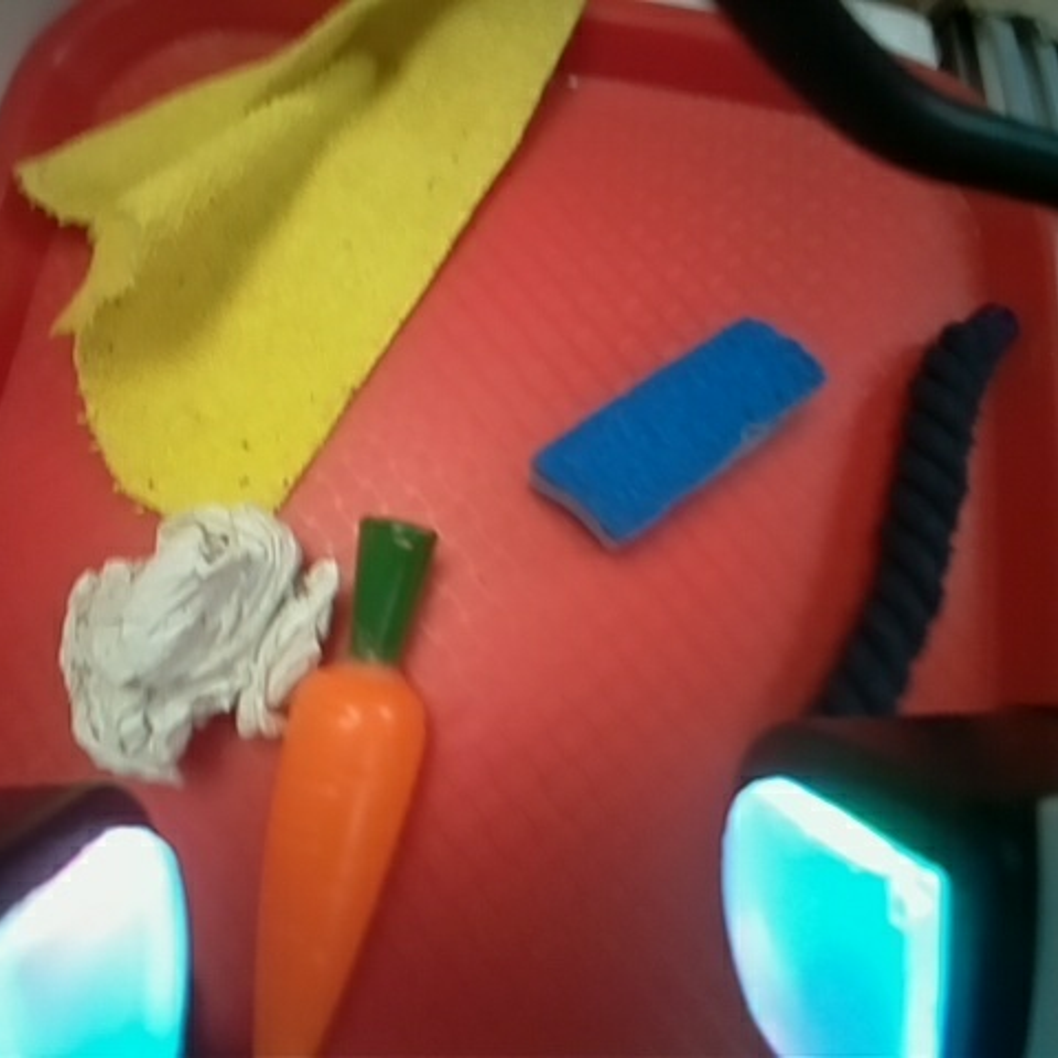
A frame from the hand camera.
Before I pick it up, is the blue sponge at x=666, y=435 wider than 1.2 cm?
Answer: Yes
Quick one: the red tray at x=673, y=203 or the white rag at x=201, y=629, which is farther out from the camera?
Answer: The red tray
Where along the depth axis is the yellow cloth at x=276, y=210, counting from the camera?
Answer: 19.2 cm
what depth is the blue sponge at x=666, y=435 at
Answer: 16.9 cm
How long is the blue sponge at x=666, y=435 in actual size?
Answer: 6.8 cm
